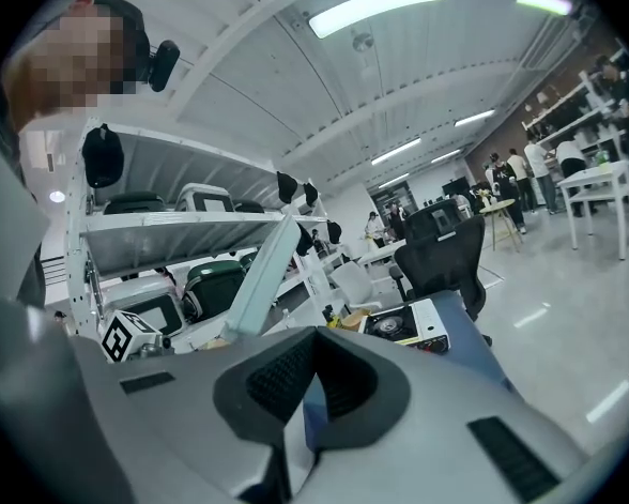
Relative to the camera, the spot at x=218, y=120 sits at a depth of 138 centimeters.
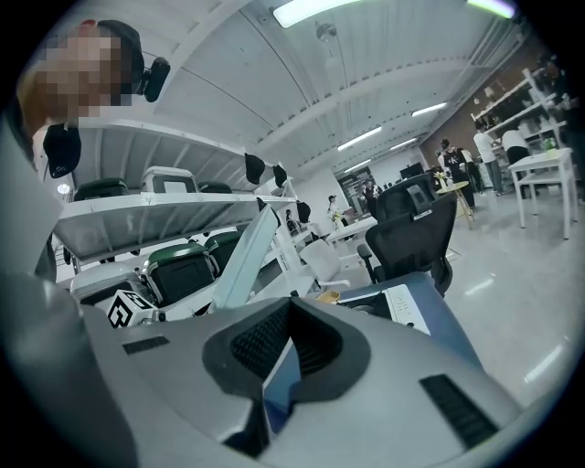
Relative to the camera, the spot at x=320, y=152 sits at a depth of 378 centimeters.
